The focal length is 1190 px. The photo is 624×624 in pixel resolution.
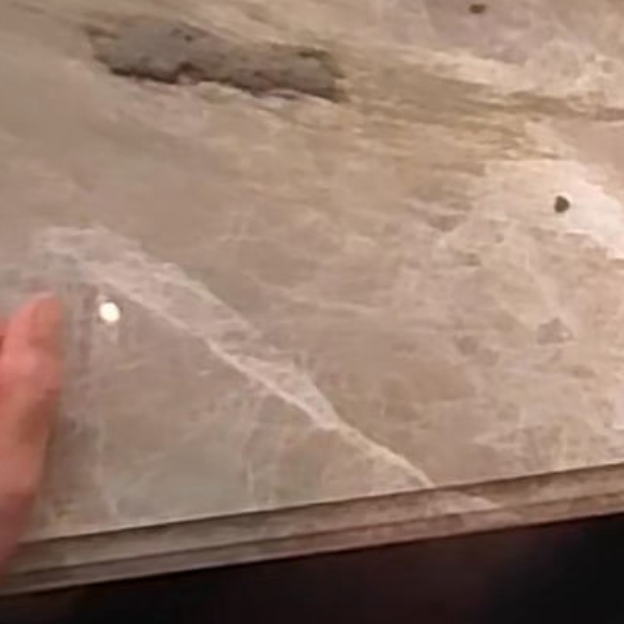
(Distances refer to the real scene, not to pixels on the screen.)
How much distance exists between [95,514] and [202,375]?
0.192ft

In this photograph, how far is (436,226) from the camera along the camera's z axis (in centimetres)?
40.1

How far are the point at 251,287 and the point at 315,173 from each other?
4.4 centimetres

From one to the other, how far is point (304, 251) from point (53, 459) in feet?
0.36

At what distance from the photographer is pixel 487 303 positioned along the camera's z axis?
39.9 cm

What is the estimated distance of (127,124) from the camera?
0.42 meters

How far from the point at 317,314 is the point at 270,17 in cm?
10.0

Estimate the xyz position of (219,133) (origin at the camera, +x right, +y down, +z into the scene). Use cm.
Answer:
(-3.0, -6.0, 41.3)

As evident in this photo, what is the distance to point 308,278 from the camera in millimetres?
408

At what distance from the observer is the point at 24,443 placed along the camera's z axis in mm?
385

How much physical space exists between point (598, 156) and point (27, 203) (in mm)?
192

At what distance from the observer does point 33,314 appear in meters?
0.38

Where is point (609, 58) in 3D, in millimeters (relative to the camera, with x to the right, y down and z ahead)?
(100, -86, 398)

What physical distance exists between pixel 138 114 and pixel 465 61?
11.2 cm

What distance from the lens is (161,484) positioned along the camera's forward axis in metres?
0.41

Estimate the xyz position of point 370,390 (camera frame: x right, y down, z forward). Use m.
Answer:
(0.020, 0.027, 0.403)

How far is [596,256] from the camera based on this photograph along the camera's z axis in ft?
1.30

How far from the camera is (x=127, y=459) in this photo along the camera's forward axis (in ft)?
1.36
